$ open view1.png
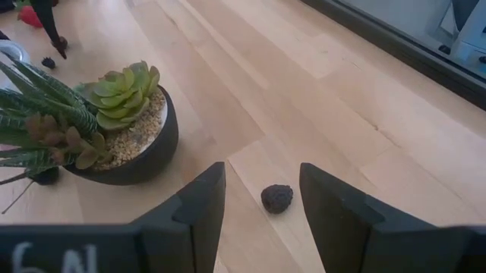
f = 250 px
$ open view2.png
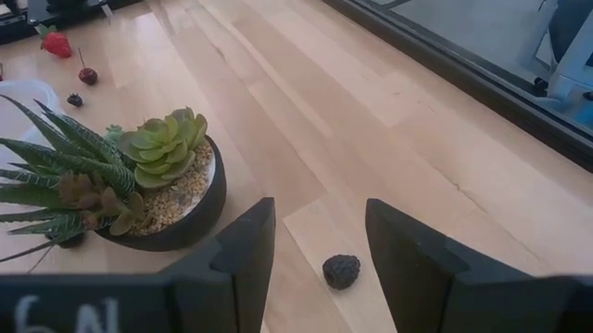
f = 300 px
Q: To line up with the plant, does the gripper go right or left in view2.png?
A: left
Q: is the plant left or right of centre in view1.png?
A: left
